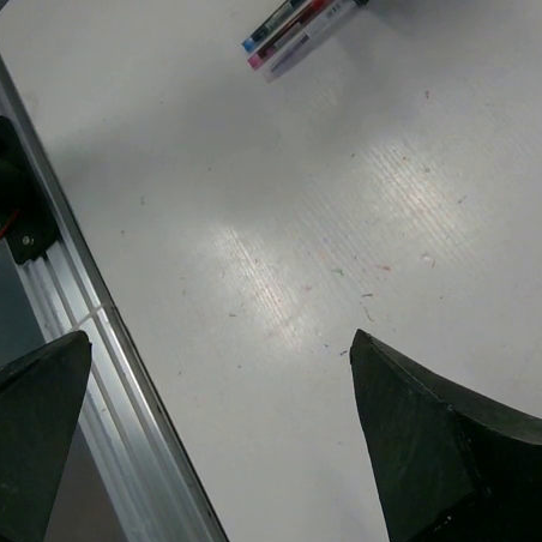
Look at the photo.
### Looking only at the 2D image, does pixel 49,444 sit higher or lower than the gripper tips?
lower

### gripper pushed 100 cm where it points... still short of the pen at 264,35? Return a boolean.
false

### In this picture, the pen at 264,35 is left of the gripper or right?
right

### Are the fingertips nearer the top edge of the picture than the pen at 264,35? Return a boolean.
false

